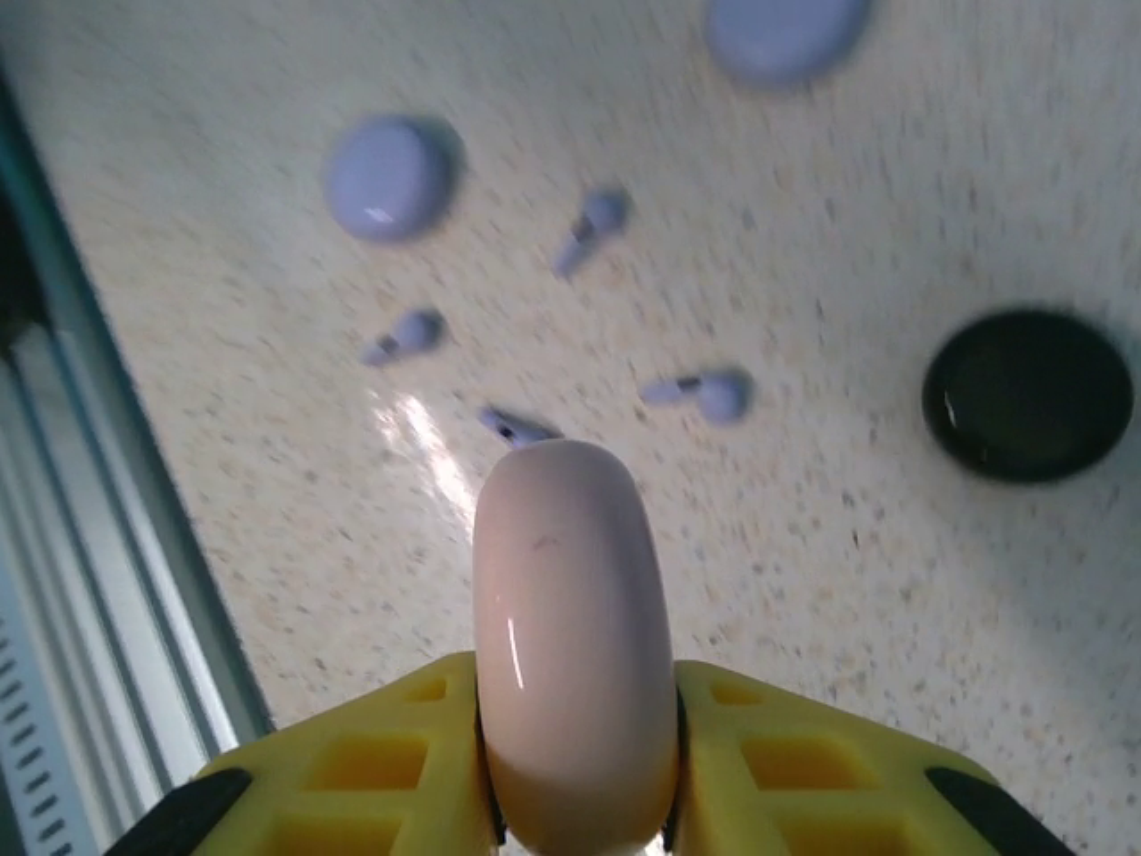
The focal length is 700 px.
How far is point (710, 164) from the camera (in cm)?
23.8
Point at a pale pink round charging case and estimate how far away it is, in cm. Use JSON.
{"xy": [571, 607], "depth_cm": 6.8}
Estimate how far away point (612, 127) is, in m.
0.25
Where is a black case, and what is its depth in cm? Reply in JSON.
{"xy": [1026, 393], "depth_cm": 18.4}
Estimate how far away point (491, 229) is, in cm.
26.4
